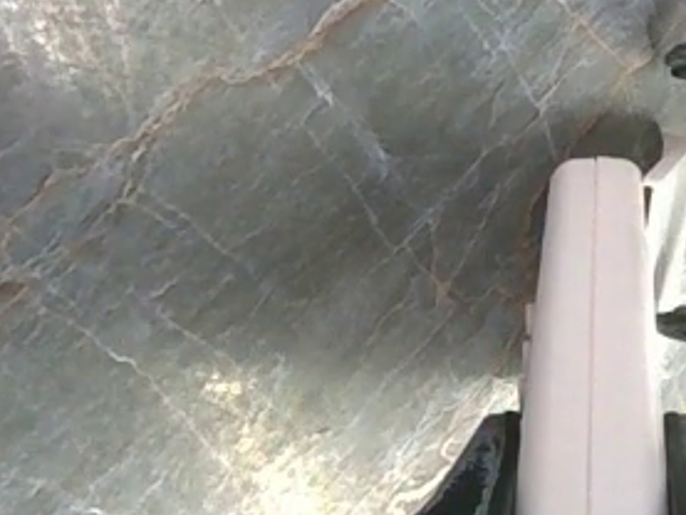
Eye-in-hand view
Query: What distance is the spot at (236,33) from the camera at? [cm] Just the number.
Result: 14.0
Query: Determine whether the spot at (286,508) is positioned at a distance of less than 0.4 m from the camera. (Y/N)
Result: Y.
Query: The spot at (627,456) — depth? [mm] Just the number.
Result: 112
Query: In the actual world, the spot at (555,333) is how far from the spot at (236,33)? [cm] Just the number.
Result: 5.4
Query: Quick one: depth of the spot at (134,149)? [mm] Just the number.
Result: 139
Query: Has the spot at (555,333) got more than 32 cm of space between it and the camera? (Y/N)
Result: N.
